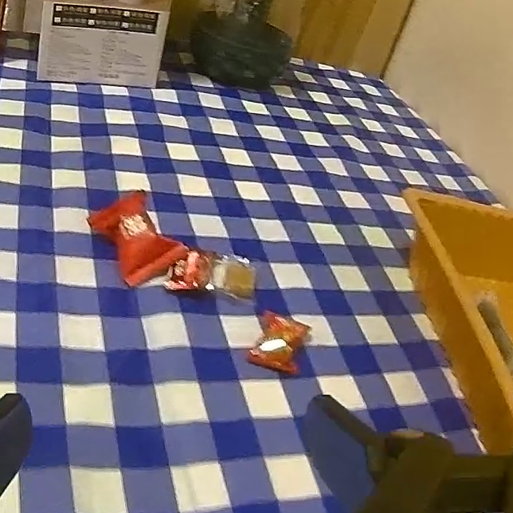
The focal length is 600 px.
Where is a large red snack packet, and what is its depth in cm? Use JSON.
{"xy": [147, 254], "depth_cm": 41.3}
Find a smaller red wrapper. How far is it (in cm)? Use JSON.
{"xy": [285, 336], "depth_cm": 37.7}
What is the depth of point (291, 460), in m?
0.325
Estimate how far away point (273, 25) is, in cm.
63.4
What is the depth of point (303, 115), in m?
0.680
